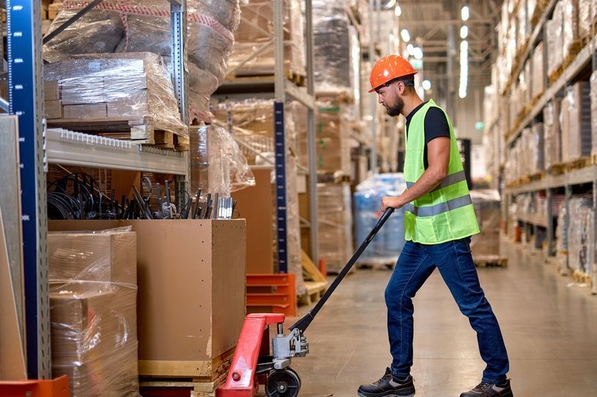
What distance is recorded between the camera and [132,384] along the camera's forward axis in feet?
12.5

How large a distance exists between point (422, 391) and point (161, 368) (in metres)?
1.55

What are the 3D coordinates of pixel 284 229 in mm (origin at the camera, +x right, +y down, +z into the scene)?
(-147, 324, 7959)

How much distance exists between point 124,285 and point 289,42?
548 centimetres

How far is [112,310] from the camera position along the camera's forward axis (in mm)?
3576

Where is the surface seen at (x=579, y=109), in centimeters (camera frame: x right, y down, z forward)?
(341, -108, 927)

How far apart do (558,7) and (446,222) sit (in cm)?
803

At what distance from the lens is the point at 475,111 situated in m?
38.4

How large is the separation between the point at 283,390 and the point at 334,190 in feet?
24.7

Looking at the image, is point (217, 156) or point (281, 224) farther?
point (281, 224)

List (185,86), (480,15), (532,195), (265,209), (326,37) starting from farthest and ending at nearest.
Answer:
1. (480,15)
2. (532,195)
3. (326,37)
4. (265,209)
5. (185,86)

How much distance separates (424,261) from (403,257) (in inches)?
5.0

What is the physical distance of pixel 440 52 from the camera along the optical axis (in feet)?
118

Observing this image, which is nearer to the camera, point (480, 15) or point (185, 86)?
point (185, 86)

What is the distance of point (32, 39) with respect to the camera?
3.25 metres

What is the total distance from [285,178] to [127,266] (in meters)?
4.33

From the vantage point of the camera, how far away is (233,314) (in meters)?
4.48

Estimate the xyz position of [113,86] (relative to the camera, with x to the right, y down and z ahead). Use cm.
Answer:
(-101, -61, 419)

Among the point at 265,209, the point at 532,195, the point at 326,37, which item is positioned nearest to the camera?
the point at 265,209

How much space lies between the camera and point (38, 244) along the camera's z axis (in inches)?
126

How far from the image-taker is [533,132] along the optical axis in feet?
46.2

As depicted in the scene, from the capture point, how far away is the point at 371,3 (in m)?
14.9

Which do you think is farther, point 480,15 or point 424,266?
point 480,15
